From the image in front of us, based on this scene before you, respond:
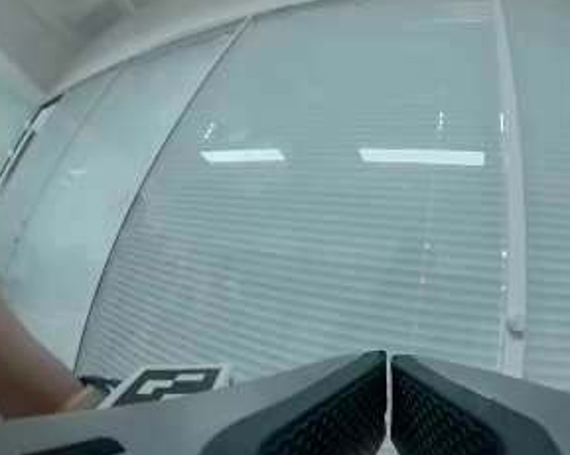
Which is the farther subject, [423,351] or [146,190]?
[146,190]

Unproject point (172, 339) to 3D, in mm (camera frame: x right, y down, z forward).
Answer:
(-257, 246, 672)

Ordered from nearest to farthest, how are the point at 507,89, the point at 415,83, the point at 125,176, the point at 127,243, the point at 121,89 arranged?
the point at 507,89 → the point at 415,83 → the point at 127,243 → the point at 125,176 → the point at 121,89

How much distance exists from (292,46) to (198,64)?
46.5 centimetres

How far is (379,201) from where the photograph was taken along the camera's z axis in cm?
57.1

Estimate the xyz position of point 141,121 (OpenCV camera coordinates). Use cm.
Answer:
(-59.8, -41.0, 118.8)

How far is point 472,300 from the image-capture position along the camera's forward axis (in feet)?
1.379

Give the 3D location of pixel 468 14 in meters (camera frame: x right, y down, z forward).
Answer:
(0.526, -0.679, 0.671)

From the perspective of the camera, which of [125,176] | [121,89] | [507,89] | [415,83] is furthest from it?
[121,89]

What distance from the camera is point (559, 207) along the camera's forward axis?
1.281ft

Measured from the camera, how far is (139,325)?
2.418 feet

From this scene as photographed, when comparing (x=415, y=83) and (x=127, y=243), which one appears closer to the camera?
(x=415, y=83)

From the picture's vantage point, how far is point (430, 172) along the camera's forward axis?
1.779 feet

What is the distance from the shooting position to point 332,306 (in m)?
0.535

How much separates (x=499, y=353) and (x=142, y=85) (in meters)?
1.672

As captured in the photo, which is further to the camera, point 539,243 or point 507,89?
point 507,89

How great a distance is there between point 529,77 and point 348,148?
0.500 metres

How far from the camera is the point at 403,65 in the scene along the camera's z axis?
2.275ft

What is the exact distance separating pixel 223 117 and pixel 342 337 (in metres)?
0.736

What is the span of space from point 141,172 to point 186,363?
64.8cm

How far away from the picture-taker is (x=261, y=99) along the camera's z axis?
0.882 m

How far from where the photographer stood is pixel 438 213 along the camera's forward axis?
50.3cm

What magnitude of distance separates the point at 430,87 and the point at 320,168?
0.347m
